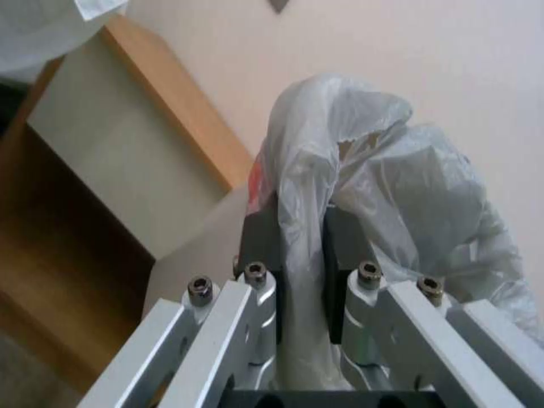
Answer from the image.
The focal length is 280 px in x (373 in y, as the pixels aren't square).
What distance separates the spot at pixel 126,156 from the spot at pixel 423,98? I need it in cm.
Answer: About 75 cm.
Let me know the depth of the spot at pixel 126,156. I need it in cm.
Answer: About 41 cm.
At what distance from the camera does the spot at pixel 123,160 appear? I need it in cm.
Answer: About 41 cm.
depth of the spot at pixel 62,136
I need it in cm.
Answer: About 40 cm.
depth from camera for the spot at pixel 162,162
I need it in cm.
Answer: About 41 cm.
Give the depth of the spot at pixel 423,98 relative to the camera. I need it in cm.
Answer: About 76 cm.
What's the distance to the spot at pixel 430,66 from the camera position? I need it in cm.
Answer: About 74 cm.
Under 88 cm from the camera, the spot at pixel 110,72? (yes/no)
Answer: Yes.
